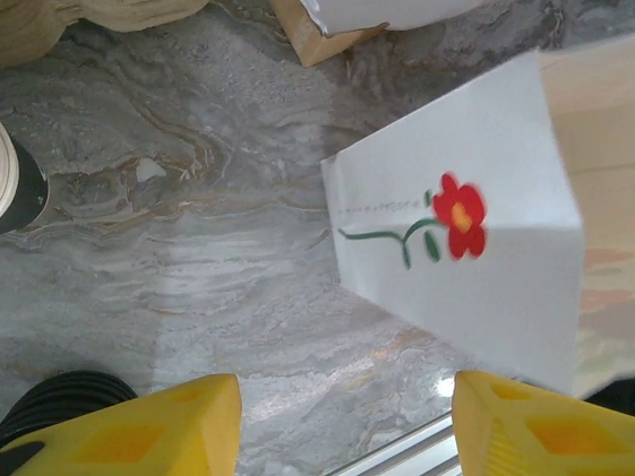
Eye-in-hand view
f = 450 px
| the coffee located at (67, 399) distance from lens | 27.7 cm |
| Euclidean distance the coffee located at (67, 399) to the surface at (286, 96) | 27.4 cm |
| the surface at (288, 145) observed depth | 38.1 cm |
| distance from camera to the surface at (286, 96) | 38.1 cm |
